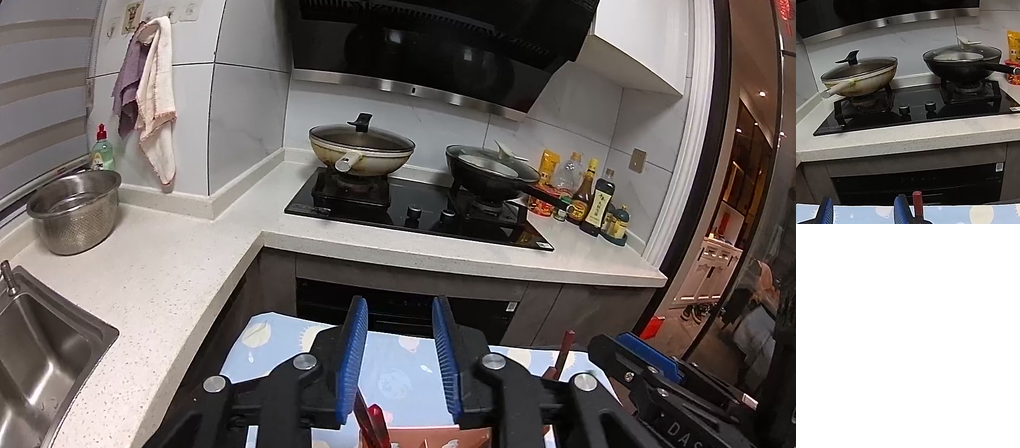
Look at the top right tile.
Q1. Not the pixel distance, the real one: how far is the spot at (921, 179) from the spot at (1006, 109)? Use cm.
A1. 37.2 cm.

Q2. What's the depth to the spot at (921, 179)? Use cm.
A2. 70.5 cm.

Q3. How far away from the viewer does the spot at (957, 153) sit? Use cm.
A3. 66.4 cm.

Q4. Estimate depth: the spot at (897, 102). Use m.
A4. 0.945 m.

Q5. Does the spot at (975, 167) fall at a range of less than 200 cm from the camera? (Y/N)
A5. Y.

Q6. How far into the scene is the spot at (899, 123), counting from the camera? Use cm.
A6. 74.4 cm.

